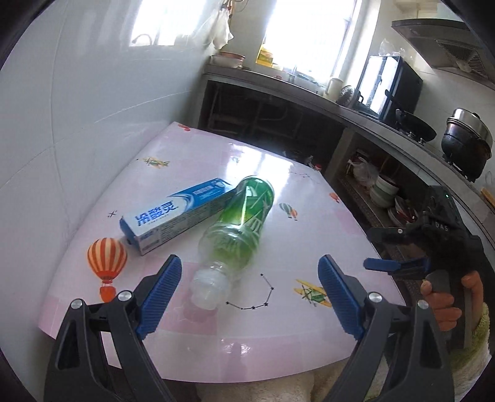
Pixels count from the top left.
Determine the physical width of the blue-and-white toothpaste box near (x=150, y=226).
=> 5.6 cm
Quick one: is the green plastic bottle near (x=229, y=243) under 4 cm wide?
=> no
distance from the blue-and-white toothpaste box near (x=150, y=226) to the green plastic bottle near (x=229, y=243)?
=> 10.1 cm
